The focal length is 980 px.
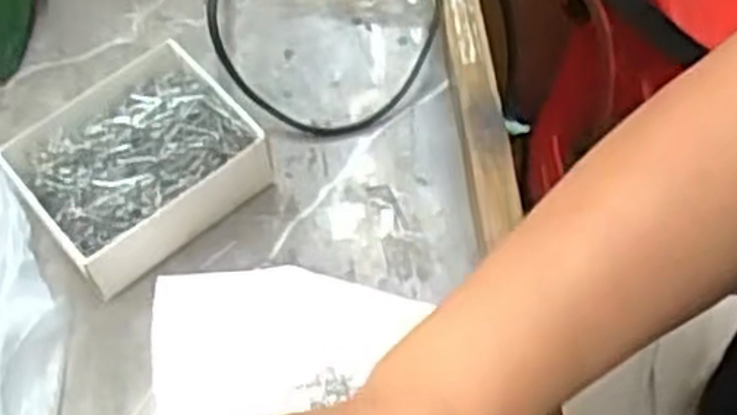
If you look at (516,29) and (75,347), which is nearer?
(75,347)

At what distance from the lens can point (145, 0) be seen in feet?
1.765

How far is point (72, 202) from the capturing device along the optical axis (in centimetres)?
42.4

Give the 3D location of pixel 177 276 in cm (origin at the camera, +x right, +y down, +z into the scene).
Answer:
(-8.8, 3.2, 44.8)

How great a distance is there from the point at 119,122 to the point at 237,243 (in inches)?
3.07

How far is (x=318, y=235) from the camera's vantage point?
461mm

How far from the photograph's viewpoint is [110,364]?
16.80 inches

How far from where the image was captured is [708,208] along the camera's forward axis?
13.97 inches

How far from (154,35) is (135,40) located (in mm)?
10

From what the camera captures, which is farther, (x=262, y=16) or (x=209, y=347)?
(x=262, y=16)

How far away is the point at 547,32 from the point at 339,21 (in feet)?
1.612

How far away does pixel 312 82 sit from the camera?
20.01 inches

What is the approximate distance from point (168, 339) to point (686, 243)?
222 mm

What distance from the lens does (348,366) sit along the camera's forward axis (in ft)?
1.386

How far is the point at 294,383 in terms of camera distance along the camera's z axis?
16.64 inches

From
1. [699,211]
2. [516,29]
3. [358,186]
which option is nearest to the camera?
[699,211]

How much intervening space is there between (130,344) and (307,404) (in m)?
0.085

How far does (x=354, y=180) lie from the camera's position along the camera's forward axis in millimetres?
475

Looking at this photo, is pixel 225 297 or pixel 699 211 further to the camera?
pixel 225 297

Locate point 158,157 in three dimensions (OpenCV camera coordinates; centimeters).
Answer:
(-9.4, -2.2, 43.2)

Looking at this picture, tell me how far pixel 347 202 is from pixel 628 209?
0.501 ft

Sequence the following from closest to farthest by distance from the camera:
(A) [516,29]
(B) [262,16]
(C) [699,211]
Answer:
(C) [699,211]
(B) [262,16]
(A) [516,29]

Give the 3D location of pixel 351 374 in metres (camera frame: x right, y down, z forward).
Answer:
(-0.008, 0.072, 0.420)
